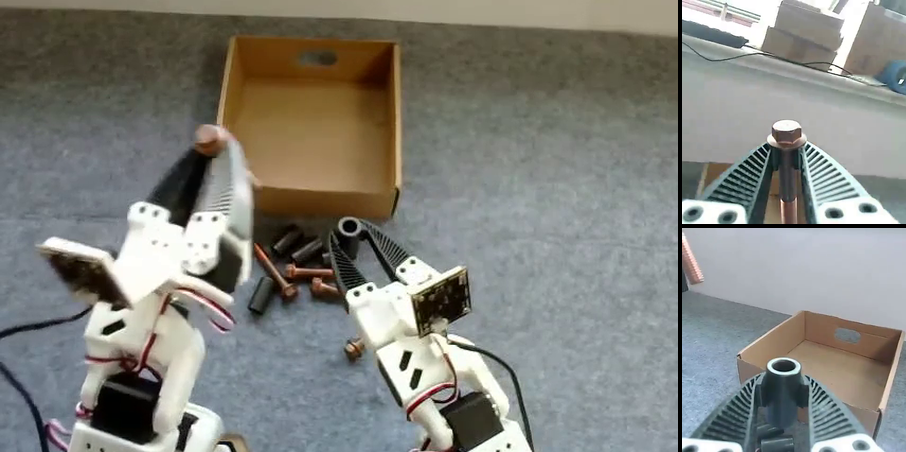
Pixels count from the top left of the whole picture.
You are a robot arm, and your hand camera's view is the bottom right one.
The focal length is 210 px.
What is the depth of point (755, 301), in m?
0.642
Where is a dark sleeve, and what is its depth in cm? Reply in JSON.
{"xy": [783, 389], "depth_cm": 11.3}
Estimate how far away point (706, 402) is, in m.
0.296
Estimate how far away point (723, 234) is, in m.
0.595
